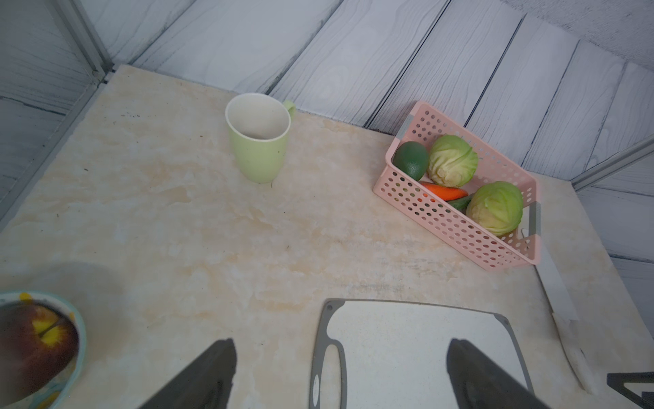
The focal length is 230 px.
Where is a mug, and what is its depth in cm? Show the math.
Location: (258, 156)
Endpoints: (228, 132), (286, 143)
Size in pixels = sqrt((286 - 228)^2 + (143 - 132)^2) = 59 px
Physical size: about 7.1 cm
Distance from the camera = focal length * physical size / size in pixels = 230 * 7.1 / 59 = 27.7 cm
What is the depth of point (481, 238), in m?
0.36
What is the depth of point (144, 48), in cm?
38.3
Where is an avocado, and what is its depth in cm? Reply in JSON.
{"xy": [410, 159], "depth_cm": 40.4}
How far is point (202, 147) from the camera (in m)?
0.36
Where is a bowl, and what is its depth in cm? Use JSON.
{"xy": [79, 329], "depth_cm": 20.1}
